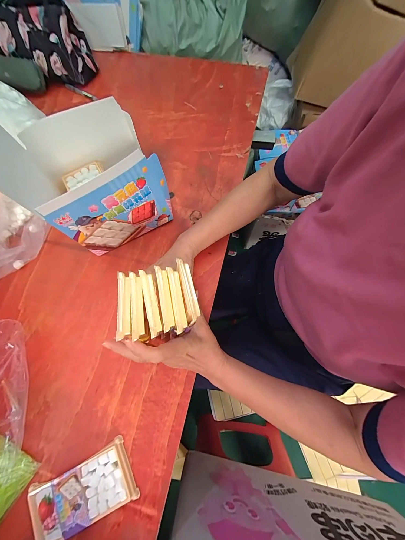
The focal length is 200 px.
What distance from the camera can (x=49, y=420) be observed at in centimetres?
30.8

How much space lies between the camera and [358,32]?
0.640 meters

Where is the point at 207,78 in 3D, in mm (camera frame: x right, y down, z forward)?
(13, -503, 547)

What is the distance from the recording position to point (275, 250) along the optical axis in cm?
45.4

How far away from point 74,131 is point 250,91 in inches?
17.19

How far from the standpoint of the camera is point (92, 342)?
347 mm

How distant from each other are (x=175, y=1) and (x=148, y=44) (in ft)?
0.388

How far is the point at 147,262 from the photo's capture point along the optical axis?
0.393 meters

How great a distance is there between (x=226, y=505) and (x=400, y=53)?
64.8cm

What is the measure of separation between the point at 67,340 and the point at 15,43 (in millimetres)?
711

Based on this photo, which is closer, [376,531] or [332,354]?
[332,354]

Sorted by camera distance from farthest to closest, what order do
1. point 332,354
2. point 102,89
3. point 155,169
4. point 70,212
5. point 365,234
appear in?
point 102,89 > point 155,169 > point 70,212 > point 332,354 > point 365,234

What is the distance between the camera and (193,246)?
34.5cm

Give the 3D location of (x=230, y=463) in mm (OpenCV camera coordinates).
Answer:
(71, 487, 488)

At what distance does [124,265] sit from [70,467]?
316 mm

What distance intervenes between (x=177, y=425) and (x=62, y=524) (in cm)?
17.7

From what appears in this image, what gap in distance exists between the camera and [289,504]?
0.387 metres

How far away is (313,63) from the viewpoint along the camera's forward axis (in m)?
0.721

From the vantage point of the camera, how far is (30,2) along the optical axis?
478 millimetres

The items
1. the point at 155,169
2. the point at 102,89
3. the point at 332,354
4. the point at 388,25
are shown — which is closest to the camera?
the point at 332,354

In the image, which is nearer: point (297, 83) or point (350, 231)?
point (350, 231)

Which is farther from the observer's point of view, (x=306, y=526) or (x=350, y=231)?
(x=306, y=526)

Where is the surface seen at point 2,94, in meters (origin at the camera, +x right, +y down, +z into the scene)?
(-0.436, -0.380, 0.458)
